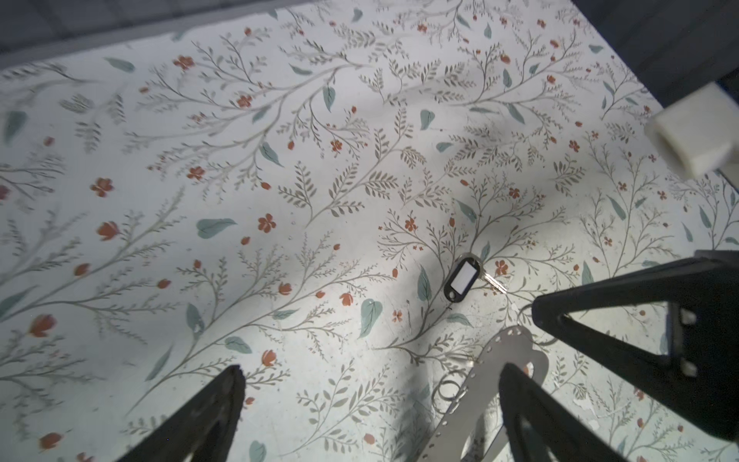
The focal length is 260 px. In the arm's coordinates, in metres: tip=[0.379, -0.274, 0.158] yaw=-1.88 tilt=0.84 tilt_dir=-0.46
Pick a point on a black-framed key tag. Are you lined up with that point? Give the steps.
Black-framed key tag: pixel (468, 270)
Where the gripper would land, going straight down: (341, 355)
Gap right in the image ≈ 0.126 m
Gap up in the image ≈ 0.072 m
Image right, in the arm's axes = (cos(yaw), sin(yaw)) = (cos(-1.88), sin(-1.88)) = (-0.304, -0.953)
Image up, in the arm's axes = (-sin(yaw), cos(yaw)) = (0.953, -0.304)
Move = gap right · image right + gap up · image up = 0.126 · (-0.304, -0.953) + 0.072 · (0.953, -0.304) = (0.030, -0.142) m
Goal = tip + move = (0.379, -0.274) + (0.030, -0.142) = (0.409, -0.416) m
Length of the move = √(0.030² + (-0.142)²) = 0.145 m
Lined up (within 0.02 m)? 0.145 ≥ 0.02, so no
